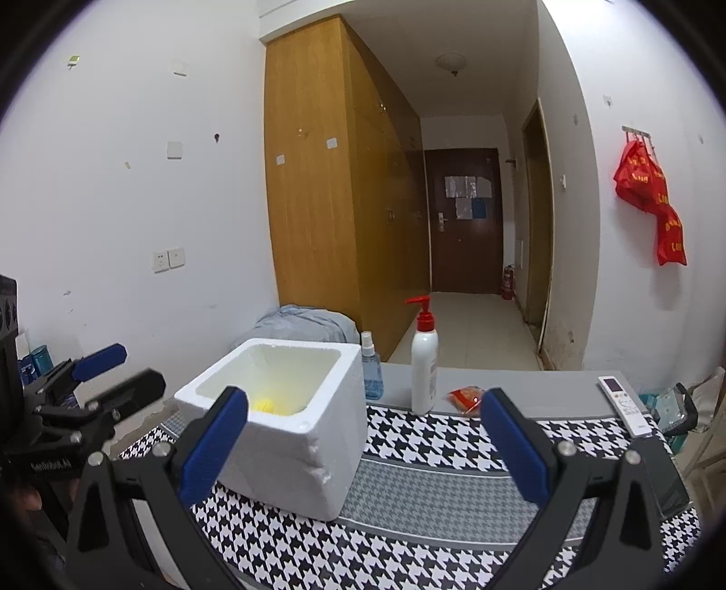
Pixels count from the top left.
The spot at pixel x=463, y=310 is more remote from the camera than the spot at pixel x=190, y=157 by 6.9 feet.
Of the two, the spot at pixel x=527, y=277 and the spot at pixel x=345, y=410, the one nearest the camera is the spot at pixel x=345, y=410.
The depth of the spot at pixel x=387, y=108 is 6.2 feet.
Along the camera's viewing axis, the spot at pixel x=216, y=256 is 4.2 feet out.
